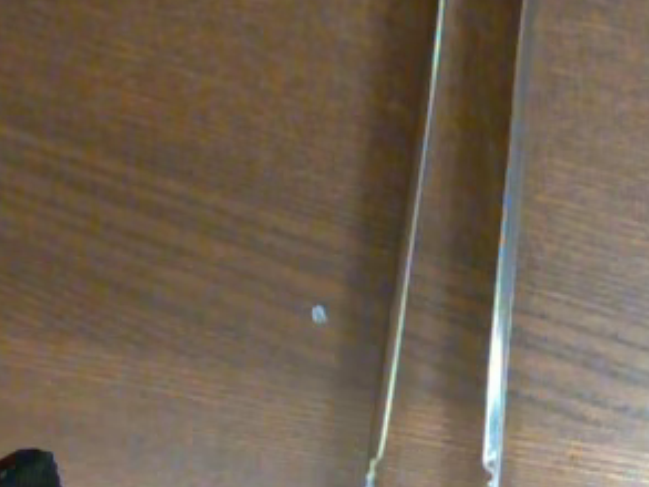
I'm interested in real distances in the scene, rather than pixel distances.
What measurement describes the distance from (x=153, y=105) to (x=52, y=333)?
80mm

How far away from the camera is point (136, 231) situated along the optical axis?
0.220m

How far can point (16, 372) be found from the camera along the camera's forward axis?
240 mm

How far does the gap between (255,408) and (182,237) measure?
5.8 centimetres

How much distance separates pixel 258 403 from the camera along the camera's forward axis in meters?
0.229

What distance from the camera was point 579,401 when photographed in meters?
0.212

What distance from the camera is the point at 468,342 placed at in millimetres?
212

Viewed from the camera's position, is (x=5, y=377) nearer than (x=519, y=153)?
No

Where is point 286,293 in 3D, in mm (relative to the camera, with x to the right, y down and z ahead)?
(-10, 15, 218)

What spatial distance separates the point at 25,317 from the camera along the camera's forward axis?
234 mm

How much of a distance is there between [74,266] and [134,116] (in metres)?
0.050

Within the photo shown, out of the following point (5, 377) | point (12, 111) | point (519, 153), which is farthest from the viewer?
point (5, 377)

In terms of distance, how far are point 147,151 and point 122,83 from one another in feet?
0.066

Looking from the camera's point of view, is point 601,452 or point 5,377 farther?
point 5,377

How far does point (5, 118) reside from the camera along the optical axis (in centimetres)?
21.8

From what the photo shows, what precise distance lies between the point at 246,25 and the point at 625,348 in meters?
0.143

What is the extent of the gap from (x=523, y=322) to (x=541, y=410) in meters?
0.030

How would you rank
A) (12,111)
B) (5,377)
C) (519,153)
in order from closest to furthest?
1. (519,153)
2. (12,111)
3. (5,377)

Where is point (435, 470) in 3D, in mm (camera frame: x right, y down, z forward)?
(35, 72, 225)

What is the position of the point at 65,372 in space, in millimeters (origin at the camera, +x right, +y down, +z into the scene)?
(-80, 41, 237)

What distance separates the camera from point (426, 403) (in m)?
0.220

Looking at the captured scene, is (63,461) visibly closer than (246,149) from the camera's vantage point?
No

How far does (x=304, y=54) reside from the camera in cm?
19.9
